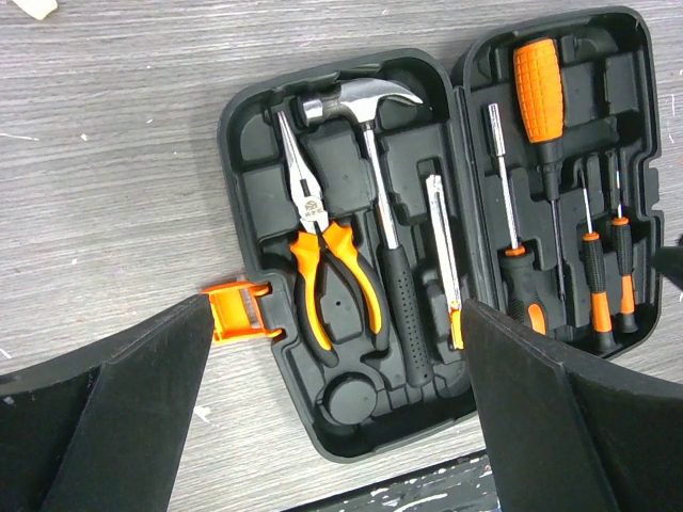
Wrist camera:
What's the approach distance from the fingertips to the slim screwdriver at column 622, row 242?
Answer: 5.0 inches
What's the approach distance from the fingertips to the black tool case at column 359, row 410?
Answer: 0.9 inches
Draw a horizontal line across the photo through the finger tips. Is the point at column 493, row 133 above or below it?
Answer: above
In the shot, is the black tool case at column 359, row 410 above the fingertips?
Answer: no
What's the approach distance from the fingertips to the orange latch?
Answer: 2.3 inches
